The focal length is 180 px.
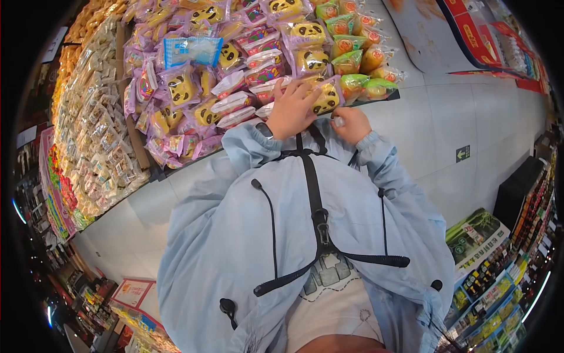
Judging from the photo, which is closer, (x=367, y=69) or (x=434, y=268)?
(x=434, y=268)

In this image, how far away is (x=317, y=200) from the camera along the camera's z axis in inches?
8.48

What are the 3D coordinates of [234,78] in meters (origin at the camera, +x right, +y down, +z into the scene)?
(-0.144, -0.259, 0.375)

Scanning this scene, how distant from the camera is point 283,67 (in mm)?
422

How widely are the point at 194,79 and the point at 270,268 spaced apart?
49.7cm

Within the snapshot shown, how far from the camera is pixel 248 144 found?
0.305 meters

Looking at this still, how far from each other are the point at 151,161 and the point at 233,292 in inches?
22.41

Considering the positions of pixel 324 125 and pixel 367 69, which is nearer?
pixel 367 69

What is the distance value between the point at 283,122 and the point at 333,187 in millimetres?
182

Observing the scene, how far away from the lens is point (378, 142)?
345 mm

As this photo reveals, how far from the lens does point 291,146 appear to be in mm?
389

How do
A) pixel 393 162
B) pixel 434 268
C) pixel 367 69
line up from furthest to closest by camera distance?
1. pixel 367 69
2. pixel 393 162
3. pixel 434 268

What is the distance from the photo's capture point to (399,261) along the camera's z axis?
0.388 ft

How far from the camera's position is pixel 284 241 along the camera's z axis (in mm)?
179

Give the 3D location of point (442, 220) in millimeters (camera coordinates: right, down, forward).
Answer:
(281, 68, 250)

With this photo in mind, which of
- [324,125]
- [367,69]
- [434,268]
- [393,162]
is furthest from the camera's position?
[324,125]

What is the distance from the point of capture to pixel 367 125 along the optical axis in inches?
14.30

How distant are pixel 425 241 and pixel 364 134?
0.255 meters

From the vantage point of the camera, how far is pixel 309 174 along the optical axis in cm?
23.4

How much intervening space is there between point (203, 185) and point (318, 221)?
220 mm

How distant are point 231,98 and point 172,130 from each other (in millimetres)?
251

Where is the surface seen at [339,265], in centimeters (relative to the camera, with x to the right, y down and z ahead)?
(4.7, 8.2, 16.7)
